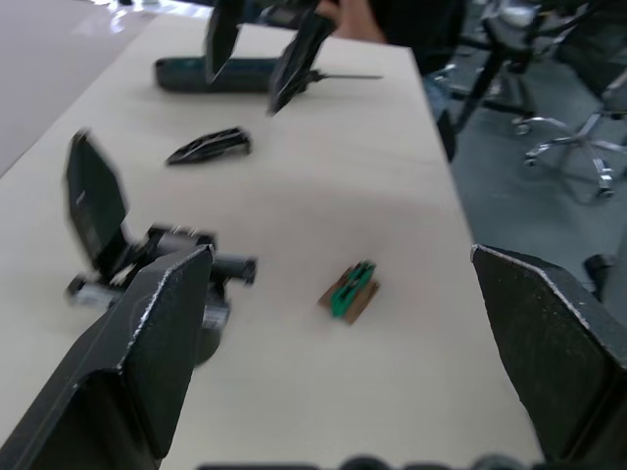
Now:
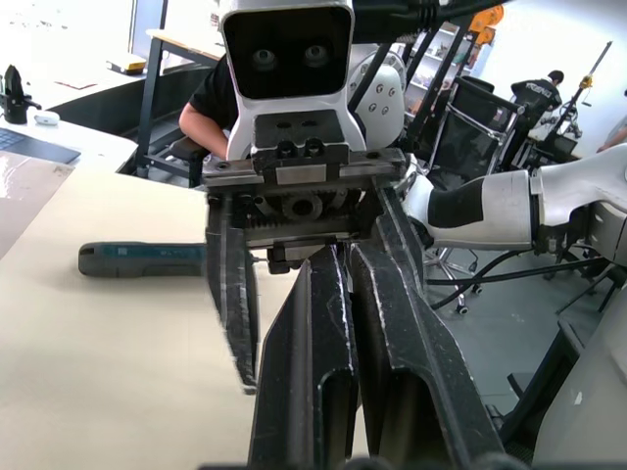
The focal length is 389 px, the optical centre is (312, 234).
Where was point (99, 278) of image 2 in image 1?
[176, 93]
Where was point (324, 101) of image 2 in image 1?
out of view
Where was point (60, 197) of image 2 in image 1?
[146, 36]
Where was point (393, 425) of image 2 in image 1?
on the gripper
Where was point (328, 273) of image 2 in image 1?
on the gripper
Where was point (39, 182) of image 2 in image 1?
[130, 25]
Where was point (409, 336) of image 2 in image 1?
on the gripper
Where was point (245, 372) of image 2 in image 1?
on the gripper
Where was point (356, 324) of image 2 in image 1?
on the gripper
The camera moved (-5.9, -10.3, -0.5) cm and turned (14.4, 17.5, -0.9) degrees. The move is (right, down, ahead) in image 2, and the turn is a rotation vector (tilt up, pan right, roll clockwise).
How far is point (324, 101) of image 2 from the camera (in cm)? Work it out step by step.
Match in image 1: out of view, so can't triangulate
Depth ≈ 15.8 cm
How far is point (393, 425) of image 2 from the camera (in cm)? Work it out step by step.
Match in image 1: it moves with the camera, so can't triangulate
Depth ≈ 6.3 cm
